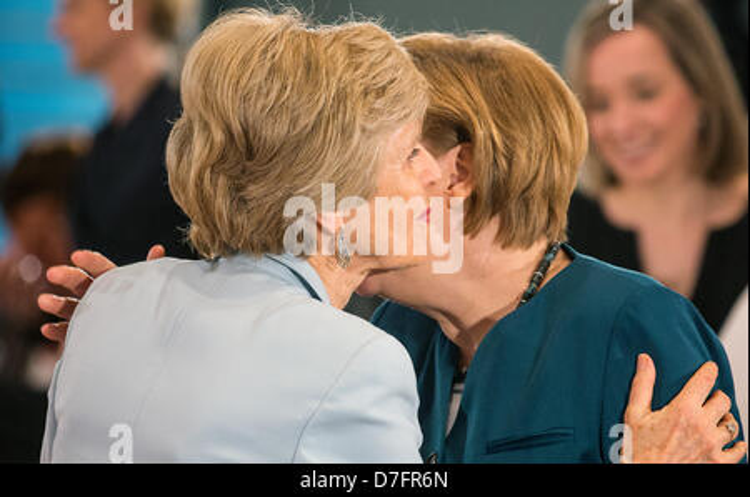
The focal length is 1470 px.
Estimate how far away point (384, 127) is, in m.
1.400
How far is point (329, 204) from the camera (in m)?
1.389
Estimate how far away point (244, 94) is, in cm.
135.0
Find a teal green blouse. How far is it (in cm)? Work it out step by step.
Location: (557, 366)
Endpoints: (420, 402), (707, 326)
Apparent size = √((707 − 420)² + (402 − 326)²) = 297 px
Physical size ≈ 31.0 cm
Distance = focal length × physical size ÷ apparent size = 1470 × 31.0 ÷ 297 = 153.4 cm
